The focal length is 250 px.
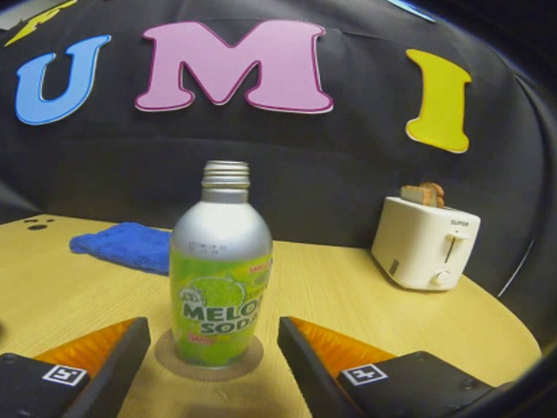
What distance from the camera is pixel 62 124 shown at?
357 millimetres

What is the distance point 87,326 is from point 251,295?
0.17m

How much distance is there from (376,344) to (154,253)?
0.32m

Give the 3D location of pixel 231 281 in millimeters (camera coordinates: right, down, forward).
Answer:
(-25, 46, 130)

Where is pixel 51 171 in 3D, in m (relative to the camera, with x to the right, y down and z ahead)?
(-0.547, -0.141, 0.402)

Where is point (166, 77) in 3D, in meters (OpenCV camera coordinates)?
(-0.182, -0.295, 0.357)

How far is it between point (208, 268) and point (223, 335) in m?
0.06

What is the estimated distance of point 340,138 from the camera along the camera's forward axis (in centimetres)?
42.5

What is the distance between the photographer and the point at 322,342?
0.348 ft

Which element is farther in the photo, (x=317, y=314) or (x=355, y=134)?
(x=355, y=134)

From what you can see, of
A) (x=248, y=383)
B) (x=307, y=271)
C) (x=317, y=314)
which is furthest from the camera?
(x=307, y=271)

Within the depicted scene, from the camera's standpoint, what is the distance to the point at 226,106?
15.50 inches

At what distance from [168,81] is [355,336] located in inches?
20.85

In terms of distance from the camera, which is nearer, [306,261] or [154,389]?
[154,389]

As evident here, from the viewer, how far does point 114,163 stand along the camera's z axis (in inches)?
16.43

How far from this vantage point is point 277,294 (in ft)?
0.94

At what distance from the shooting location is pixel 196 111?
0.39 m

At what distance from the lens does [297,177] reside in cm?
45.3

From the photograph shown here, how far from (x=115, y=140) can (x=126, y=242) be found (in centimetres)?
25.4

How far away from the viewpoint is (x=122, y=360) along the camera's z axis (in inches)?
2.71

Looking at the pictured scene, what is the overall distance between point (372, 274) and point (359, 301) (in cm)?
10.8

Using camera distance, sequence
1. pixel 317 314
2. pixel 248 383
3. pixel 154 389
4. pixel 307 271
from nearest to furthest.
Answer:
pixel 154 389
pixel 248 383
pixel 317 314
pixel 307 271

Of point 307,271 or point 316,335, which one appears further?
point 307,271
